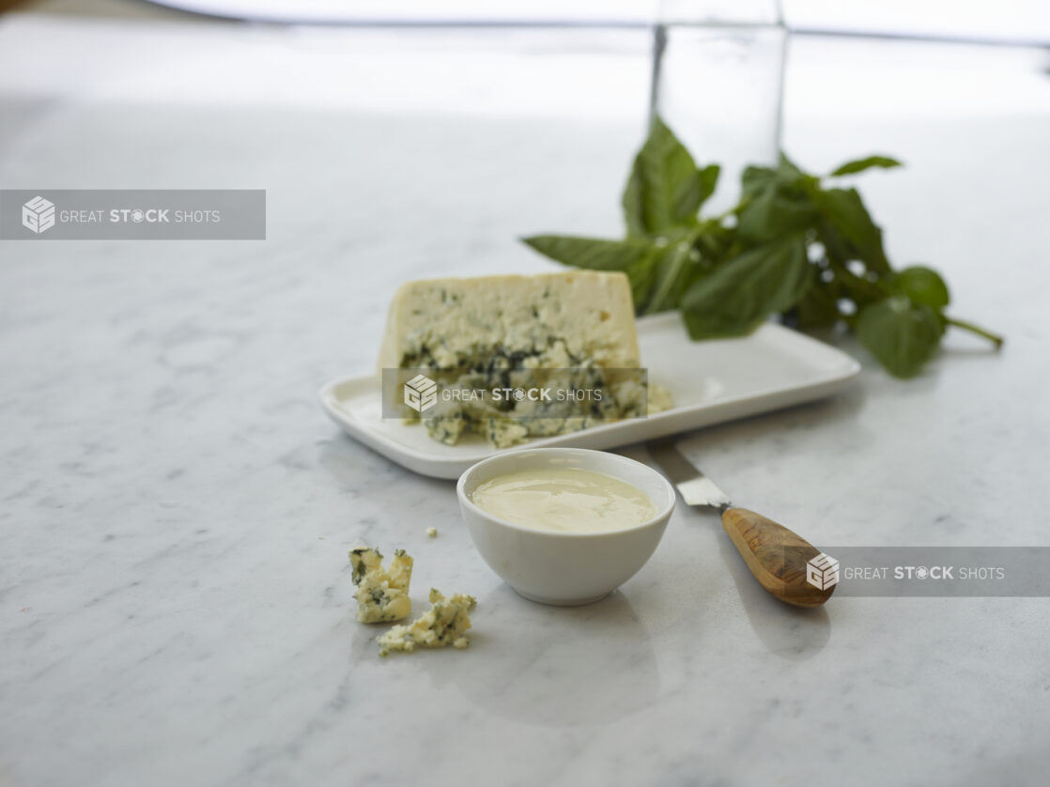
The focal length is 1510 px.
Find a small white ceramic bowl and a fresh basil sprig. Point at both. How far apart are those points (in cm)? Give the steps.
Small white ceramic bowl: at (565, 551), depth ≈ 46.0 cm
Fresh basil sprig: at (764, 256), depth ≈ 68.2 cm
Difference across the image ≈ 14.6 cm
Depth difference = 68.2 - 46.0 = 22.2 cm
Total distance = √(difference across the image² + depth difference²) = √(14.6² + 22.2²) = 26.6 cm
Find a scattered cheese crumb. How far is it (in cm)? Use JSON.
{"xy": [433, 625], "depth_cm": 46.3}
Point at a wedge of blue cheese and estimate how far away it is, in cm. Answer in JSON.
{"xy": [519, 350], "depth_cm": 58.8}
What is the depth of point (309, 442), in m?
0.595
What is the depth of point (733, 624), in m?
0.479
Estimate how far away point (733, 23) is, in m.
0.744
